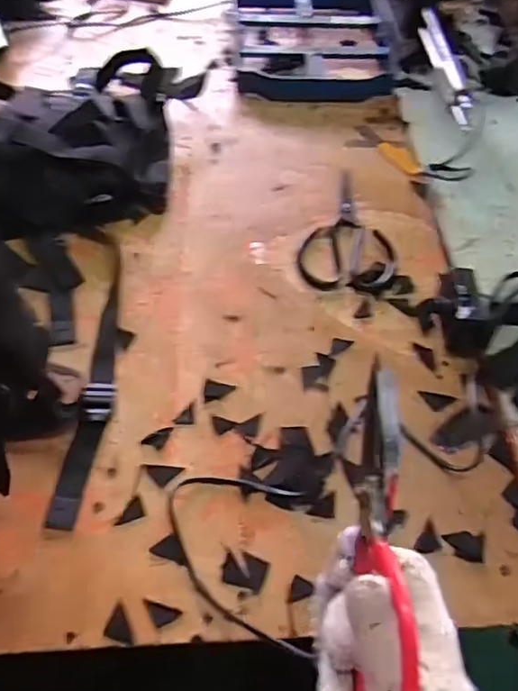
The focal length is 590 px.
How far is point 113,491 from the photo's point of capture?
486 millimetres

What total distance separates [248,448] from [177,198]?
1.034 feet

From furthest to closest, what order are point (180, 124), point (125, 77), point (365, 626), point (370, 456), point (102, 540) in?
point (125, 77)
point (180, 124)
point (102, 540)
point (370, 456)
point (365, 626)

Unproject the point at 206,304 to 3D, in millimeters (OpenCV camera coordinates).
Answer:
(-53, -41, 592)

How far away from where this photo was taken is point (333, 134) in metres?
0.74

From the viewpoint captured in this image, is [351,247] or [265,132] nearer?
[351,247]

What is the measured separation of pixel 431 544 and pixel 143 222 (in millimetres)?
433

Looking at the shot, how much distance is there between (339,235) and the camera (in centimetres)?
64.5

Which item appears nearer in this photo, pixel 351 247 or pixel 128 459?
pixel 128 459

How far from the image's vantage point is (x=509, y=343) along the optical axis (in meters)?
0.56

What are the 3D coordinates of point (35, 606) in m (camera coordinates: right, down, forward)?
(-0.165, 0.192, 0.439)

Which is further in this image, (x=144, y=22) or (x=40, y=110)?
(x=144, y=22)

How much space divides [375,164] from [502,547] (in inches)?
17.67

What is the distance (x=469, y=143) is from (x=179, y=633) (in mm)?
635

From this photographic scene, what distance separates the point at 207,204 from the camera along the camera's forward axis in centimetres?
67.1

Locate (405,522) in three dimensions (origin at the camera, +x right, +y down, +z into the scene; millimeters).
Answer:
(120, 145, 489)

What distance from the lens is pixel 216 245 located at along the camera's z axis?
63.6 centimetres

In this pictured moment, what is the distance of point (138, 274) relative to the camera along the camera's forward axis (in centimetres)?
60.6

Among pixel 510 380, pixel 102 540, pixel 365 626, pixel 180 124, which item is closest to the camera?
pixel 365 626

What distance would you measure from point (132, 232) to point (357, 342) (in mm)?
270

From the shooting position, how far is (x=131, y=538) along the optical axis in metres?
0.47

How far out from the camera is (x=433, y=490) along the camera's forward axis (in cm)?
49.8

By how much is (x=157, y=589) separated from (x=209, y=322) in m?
0.25
